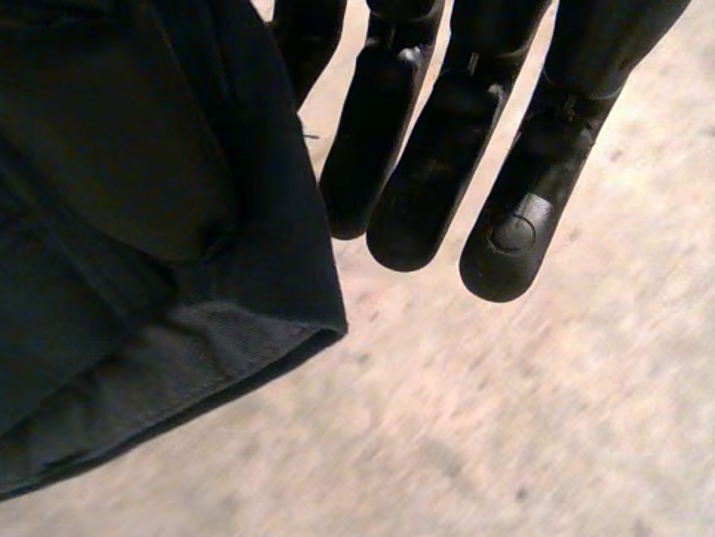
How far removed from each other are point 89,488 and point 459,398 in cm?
33.2

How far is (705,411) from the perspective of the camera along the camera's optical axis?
57.0 cm

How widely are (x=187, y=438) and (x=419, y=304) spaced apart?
0.248 metres

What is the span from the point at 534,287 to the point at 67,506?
0.474 meters

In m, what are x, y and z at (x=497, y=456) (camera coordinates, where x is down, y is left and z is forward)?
(0.168, -0.125, 0.527)

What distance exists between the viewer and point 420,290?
22.87 inches

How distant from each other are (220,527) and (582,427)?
336 mm

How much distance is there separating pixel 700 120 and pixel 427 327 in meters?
0.429

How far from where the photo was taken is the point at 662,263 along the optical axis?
627mm

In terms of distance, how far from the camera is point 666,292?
2.016ft

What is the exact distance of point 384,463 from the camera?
1.678 ft

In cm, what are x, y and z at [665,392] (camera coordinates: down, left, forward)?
(11.9, -29.4, 57.2)

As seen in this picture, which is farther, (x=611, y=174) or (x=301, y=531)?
(x=611, y=174)

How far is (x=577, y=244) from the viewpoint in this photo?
24.55 inches

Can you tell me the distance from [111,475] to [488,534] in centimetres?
32.5

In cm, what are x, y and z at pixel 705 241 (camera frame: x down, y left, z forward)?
(-2.9, -37.0, 64.5)

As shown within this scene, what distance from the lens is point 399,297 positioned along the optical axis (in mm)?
575

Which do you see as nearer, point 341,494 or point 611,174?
point 341,494

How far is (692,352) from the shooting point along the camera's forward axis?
59.2 cm

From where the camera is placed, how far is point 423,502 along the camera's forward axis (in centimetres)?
50.3
